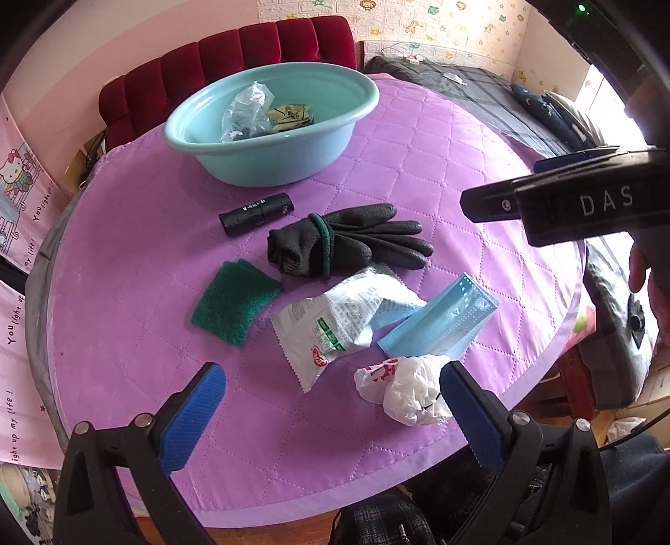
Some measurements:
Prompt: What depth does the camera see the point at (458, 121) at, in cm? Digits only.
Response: 35.3

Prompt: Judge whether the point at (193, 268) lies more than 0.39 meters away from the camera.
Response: no

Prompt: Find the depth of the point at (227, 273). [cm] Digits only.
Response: 23.6

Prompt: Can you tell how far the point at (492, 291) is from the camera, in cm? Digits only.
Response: 22.8

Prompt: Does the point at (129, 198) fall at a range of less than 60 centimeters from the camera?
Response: yes

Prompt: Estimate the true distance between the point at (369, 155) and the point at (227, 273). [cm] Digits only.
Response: 23.9

